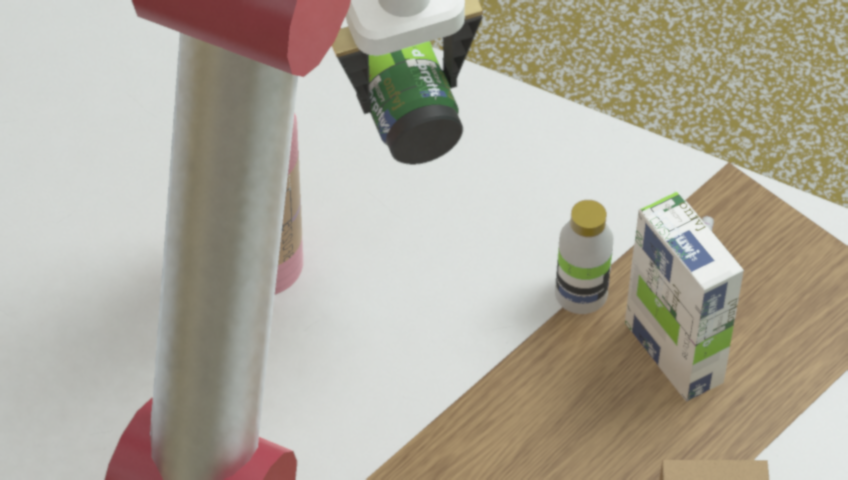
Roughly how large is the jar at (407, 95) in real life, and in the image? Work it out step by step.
True span: about 9.2 cm
Opposite edges: (390, 53), (434, 159)
Span in pixels = sqrt((434 - 390)^2 + (159 - 53)^2) = 115 px
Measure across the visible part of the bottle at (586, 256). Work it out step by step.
True span: about 4.4 cm
Opposite edges: (558, 254), (611, 258)
Span in pixels = sqrt((611 - 558)^2 + (258 - 254)^2) = 53 px
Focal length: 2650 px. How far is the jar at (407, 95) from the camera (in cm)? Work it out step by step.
Depth = focal length * true span / span in pixels = 2650 * 9.2 / 115 = 212.0 cm
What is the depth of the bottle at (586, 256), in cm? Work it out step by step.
Depth = focal length * true span / span in pixels = 2650 * 4.4 / 53 = 220.0 cm
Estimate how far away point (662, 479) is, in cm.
208.3
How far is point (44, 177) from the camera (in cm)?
234.7
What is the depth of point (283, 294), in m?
2.272
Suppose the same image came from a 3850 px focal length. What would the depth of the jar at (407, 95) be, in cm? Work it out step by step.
Depth = focal length * true span / span in pixels = 3850 * 9.2 / 115 = 308.0 cm
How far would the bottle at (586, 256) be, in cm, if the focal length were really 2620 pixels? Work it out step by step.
Depth = focal length * true span / span in pixels = 2620 * 4.4 / 53 = 217.5 cm
